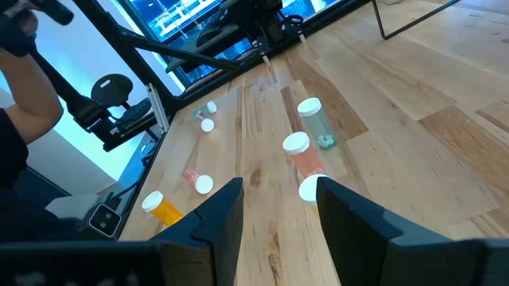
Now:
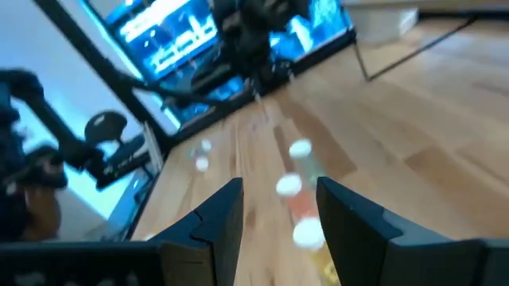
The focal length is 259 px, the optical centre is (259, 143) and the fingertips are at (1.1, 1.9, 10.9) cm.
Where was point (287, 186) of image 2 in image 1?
[294, 143]
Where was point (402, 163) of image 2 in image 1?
[416, 124]
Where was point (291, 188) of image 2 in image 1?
[298, 146]
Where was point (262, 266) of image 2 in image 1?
[266, 221]
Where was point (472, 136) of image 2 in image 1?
[495, 96]
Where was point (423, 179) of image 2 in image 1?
[438, 141]
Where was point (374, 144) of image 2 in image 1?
[387, 104]
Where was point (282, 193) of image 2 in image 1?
[289, 150]
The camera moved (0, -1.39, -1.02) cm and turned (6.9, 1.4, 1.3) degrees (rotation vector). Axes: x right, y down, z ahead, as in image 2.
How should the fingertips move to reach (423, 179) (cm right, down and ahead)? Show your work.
In image 1: (438, 141)
Lens distortion: small, but the shift is too small to rely on once the turn is undone
Estimated depth ≈ 25.6 cm
Right of the camera ≈ 16.4 cm
Down from the camera ≈ 3.7 cm
From the fingertips = (right, down, depth) − fingertips = (16.4, 3.7, 25.6) − (1.1, 1.9, 10.9) = (15.3, 1.8, 14.7) cm
Between the fingers? no
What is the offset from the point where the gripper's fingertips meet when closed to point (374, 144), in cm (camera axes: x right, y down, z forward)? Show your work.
In image 1: (387, 104)
Lens distortion: small
Without the rotation = (387, 104) rotated by (-6.9, -1.4, -1.3) degrees = (377, 133)
Parallax in y = 133 − 144 = -11 px
Pixels from centre = 133 − 143 = -10 px
Depth = (focal length × move down − pixels from centre × move ahead) / parallax = (259 × (-1.39) − (-10) × (-1.02)) / (-11) = (-360.01 − 10.2) / (-11) = -370.21 / (-11) = 33.7 cm
Right of the camera = (x − centre x) × depth / focal length = (374 − 259) × 33.7 / 259 = 15.0 cm
Down from the camera = (y − centre y) × depth / focal length = (144 − 143) × 33.7 / 259 = 0.1 cm
From the fingertips = (right, down, depth) − fingertips = (15.0, 0.1, 33.7) − (1.1, 1.9, 10.9) = (13.9, -1.8, 22.8) cm
Between the fingers? no
